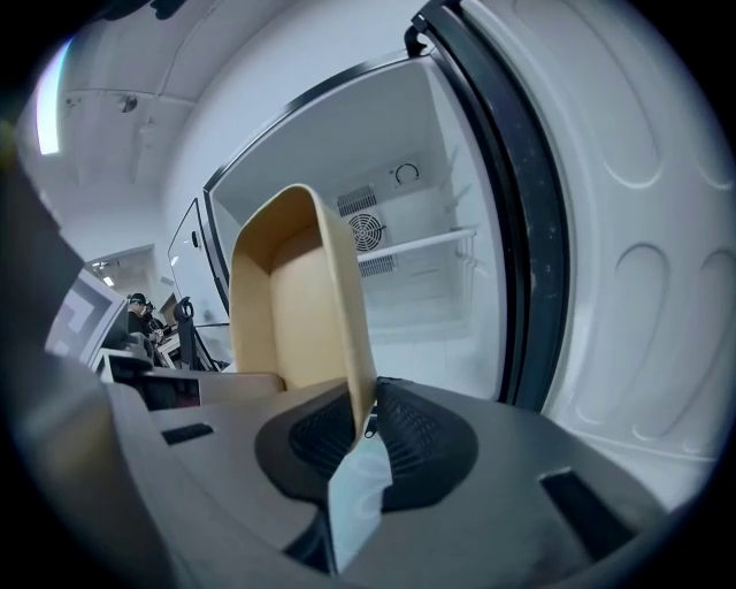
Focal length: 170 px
Query: I'm trying to tell which is farther from the camera, the point at (430, 200) or the point at (353, 366). Use a full sentence.
Result: Between the point at (430, 200) and the point at (353, 366), the object deeper in the scene is the point at (430, 200).
Query: Roughly how far is the point at (412, 229) from the point at (430, 200) in the actual scene in centimetres? Use a full sentence.
Result: The point at (430, 200) lies at a distance from the point at (412, 229) of about 6.7 centimeters.
Query: Now determine: the point at (257, 318) or the point at (378, 200), which is farther from the camera? Use a full sentence.
Result: Of the point at (257, 318) and the point at (378, 200), the camera is farther from the point at (378, 200).
Query: Tell me the distance from the viewpoint to the point at (501, 385). Give it in centimetres. Use a full sentence.
Result: The point at (501, 385) is at a depth of 16.6 centimeters.
Query: the point at (390, 310) further than 100 centimeters from cam
(Y/N)
Result: N
